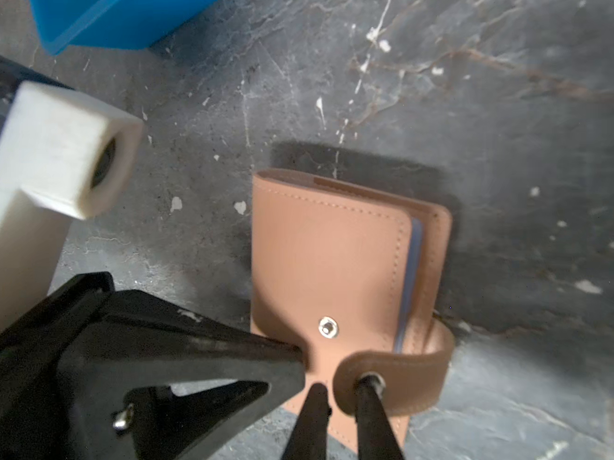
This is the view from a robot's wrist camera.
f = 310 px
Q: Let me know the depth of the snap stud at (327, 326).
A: Approximately 12.5 centimeters.
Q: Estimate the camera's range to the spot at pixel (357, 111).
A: About 11.8 centimeters.
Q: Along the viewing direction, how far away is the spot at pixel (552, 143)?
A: Looks like 8.5 centimeters.
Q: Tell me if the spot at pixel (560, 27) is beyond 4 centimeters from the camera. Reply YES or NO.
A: YES
